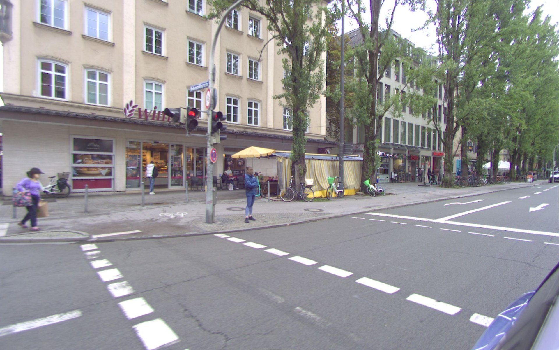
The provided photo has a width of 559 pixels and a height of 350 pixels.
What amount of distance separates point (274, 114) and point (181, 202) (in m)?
11.7

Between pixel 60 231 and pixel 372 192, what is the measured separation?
1556 cm

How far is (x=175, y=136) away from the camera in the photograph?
55.5 feet

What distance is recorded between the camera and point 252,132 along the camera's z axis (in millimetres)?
20547

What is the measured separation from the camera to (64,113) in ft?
40.6

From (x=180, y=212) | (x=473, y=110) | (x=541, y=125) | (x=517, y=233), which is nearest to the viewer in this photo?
(x=517, y=233)

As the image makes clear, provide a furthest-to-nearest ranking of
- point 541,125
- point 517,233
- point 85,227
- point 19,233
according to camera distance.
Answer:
point 541,125 → point 85,227 → point 517,233 → point 19,233

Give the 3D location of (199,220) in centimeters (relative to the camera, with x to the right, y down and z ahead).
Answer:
(-230, 141, 871)

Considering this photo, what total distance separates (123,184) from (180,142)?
395 cm

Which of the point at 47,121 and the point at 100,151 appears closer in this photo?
the point at 47,121

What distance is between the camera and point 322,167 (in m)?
15.9

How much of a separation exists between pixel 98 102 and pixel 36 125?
2.81 meters

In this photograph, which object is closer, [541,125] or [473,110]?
[473,110]

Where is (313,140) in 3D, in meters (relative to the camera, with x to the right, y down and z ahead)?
(2.95, -2.34, 22.56)

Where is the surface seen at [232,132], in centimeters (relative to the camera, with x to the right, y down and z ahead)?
(-266, -232, 1789)

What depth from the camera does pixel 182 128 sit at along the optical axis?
15.8m

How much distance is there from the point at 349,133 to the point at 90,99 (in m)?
27.1

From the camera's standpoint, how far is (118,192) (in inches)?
593

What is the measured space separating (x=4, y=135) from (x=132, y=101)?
5179 mm

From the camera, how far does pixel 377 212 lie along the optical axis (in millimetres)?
10893

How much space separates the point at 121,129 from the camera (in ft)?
49.5

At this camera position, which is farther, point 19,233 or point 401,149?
point 401,149

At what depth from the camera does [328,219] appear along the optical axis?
9.34 m
